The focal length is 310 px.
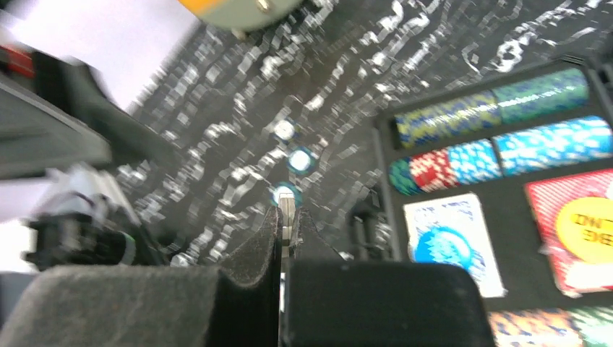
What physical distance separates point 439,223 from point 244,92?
387 millimetres

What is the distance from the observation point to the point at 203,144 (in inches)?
21.39

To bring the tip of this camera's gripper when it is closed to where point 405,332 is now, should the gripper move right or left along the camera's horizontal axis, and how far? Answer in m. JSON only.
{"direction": "right", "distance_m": 0.017}

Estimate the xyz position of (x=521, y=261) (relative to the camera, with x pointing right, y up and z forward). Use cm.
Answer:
(18.3, -7.2, 26.5)

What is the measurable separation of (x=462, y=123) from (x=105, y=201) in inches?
24.24

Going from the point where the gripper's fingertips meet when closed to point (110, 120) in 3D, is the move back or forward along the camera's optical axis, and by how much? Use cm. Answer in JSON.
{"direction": "forward", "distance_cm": 11.7}

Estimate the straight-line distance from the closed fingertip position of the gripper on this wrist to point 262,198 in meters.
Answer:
0.315

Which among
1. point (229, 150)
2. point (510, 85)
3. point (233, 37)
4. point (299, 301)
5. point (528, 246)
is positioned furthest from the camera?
point (233, 37)

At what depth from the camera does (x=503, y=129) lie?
0.302 m

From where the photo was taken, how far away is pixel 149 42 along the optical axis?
0.653 meters

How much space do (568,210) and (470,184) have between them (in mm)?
76

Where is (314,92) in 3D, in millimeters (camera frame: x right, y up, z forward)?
(12, 127, 476)

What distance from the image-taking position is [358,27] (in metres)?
0.478

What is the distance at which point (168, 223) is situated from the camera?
1.723 feet

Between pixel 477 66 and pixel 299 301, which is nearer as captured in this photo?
pixel 299 301

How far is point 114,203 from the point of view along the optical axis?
59.0 centimetres

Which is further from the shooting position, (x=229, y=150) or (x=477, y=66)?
(x=229, y=150)

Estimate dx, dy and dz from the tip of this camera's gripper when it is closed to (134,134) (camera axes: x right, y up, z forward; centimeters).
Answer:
(-14.0, 5.4, 11.8)

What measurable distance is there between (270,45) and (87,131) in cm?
42.6

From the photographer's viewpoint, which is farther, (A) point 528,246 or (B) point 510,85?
(B) point 510,85

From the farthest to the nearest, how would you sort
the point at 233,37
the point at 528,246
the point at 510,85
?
1. the point at 233,37
2. the point at 510,85
3. the point at 528,246

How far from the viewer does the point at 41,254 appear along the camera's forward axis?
0.410 meters

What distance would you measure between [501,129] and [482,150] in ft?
0.120

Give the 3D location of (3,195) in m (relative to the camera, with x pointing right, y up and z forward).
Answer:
(-0.632, -0.039, 0.647)

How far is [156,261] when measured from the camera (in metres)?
0.506

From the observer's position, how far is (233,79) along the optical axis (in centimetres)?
56.1

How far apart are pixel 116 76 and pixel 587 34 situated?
77.4 cm
